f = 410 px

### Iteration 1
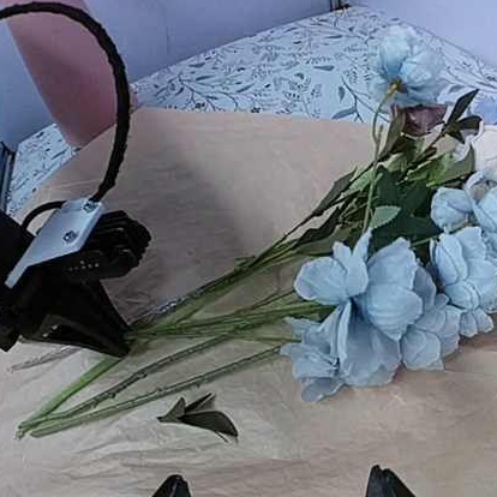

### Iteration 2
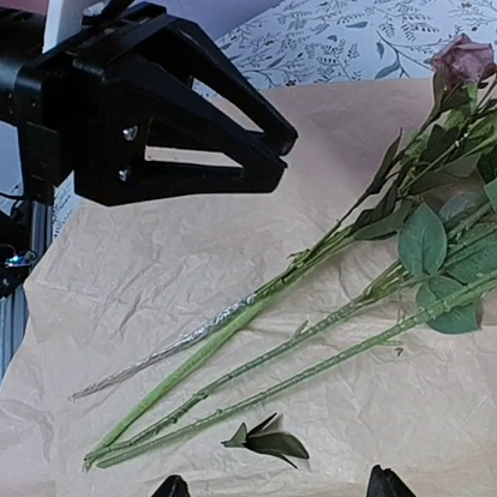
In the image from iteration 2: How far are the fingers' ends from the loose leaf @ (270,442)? about 15.2 cm
